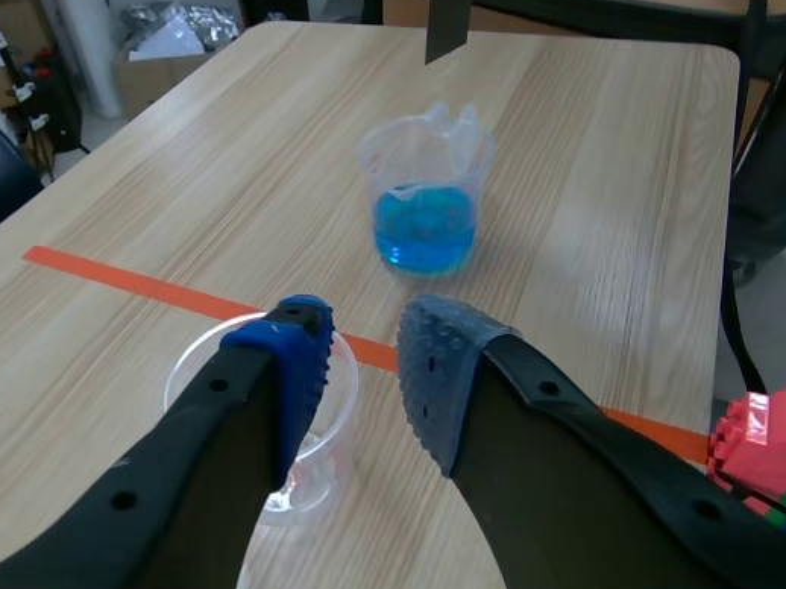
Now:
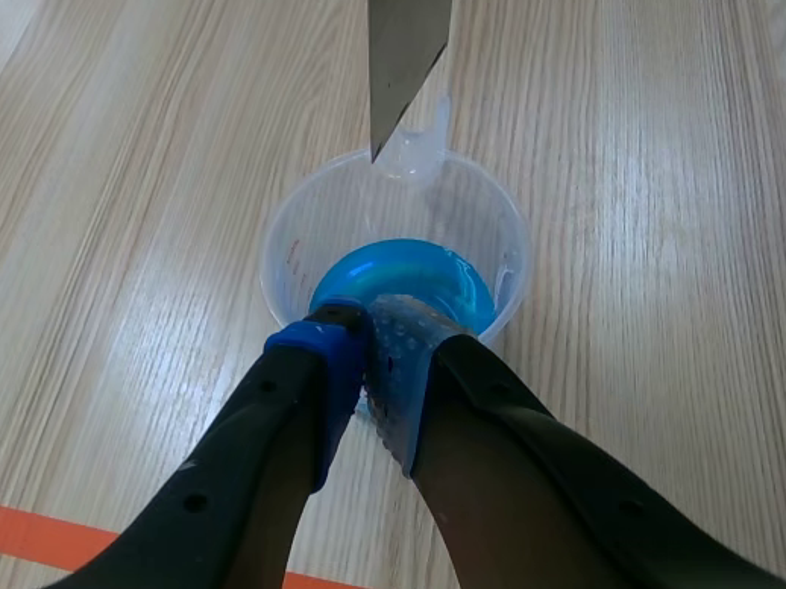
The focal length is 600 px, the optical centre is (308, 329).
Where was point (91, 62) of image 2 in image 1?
[273, 102]
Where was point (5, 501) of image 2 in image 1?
[168, 280]
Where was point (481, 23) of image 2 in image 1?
[517, 117]
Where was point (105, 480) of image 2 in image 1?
[230, 280]
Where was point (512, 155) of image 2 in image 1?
[515, 177]
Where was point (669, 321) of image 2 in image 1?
[584, 258]
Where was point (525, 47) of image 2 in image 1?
[540, 132]
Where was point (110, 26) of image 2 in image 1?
[289, 87]
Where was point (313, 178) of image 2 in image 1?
[394, 123]
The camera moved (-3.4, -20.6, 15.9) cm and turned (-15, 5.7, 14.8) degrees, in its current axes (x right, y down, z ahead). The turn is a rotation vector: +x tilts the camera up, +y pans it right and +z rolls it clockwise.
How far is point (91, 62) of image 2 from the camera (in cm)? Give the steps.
Match in image 1: (273, 102)
Lens distortion: small
With the camera's turn undone = (273, 102) rotated by (15, -5.7, -14.8) degrees = (114, -78)
Parallax in y = -78 - 62 = -140 px
Pixels from centre = -78 - 329 = -407 px
Depth = (focal length · move down - pixels from centre · move ahead) / parallax = (600 · (-20.6) - (-407) · 15.9) / (-140) = (-12360 - (-6471.3)) / (-140) = -5888.7 / (-140) = 42.1 cm
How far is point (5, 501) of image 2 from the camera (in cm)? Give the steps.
Match in image 1: (168, 280)
Lens distortion: small
With the camera's turn undone = (168, 280) rotated by (15, -5.7, -14.8) degrees = (65, 162)
Parallax in y = 162 - 501 = -339 px
Pixels from centre = 162 - 329 = -167 px
Depth = (focal length · move down - pixels from centre · move ahead) / parallax = (600 · (-20.6) - (-167) · 15.9) / (-339) = (-12360 - (-2655.3)) / (-339) = -9704.7 / (-339) = 28.6 cm
